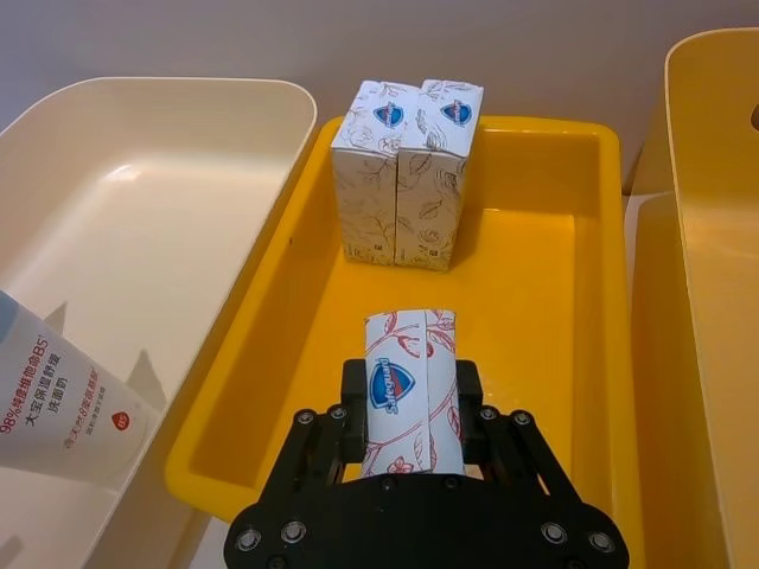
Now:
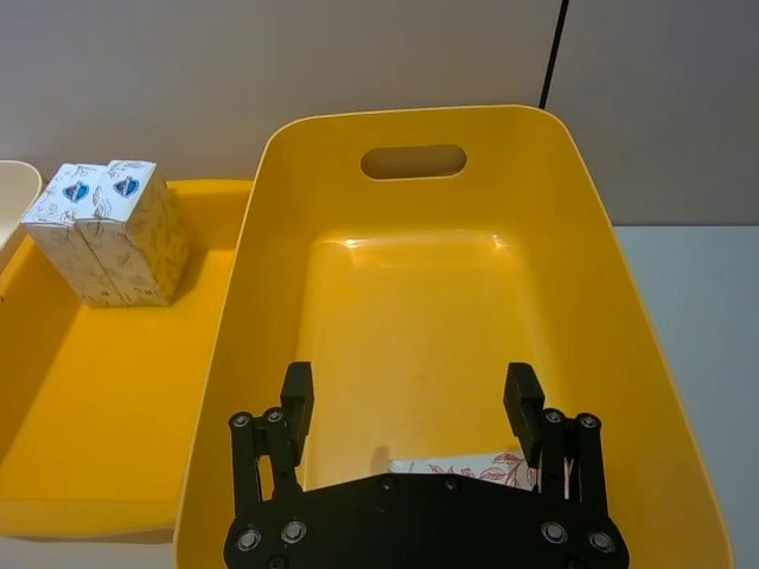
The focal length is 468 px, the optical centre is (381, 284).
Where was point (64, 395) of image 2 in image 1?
[331, 364]
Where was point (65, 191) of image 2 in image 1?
[377, 113]
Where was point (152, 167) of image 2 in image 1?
[480, 92]
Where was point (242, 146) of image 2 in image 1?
[577, 75]
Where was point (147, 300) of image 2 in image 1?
[424, 261]
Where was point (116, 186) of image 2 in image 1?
[445, 111]
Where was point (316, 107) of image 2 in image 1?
[727, 18]
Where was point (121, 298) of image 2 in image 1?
[394, 255]
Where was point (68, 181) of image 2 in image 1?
[376, 102]
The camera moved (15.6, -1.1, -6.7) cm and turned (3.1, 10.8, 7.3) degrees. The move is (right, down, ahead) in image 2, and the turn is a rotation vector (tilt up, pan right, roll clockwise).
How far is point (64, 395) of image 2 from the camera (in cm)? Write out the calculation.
Match in image 1: (331, 364)
Lens distortion: small
Without the rotation = (331, 364) rotated by (-3.1, -10.8, -7.3) degrees = (251, 406)
Shift in x = 251 - 64 = 187 px
Pixels from centre = 251 - 381 = -130 px
Depth = (focal length × move right - pixels from centre × move ahead) / shift = (468 × 15.6 - (-130) × (-6.7)) / 187 = (7300.8 - 871) / 187 = 6429.8 / 187 = 34.4 cm
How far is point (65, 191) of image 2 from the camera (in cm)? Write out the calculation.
Match in image 1: (377, 113)
Lens distortion: small
Without the rotation = (377, 113) rotated by (-3.1, -10.8, -7.3) degrees = (268, 145)
Shift in x = 268 - 65 = 203 px
Pixels from centre = 268 - 381 = -113 px
Depth = (focal length × move right - pixels from centre × move ahead) / shift = (468 × 15.6 - (-113) × (-6.7)) / 203 = (7300.8 - 757.1) / 203 = 6543.7 / 203 = 32.2 cm
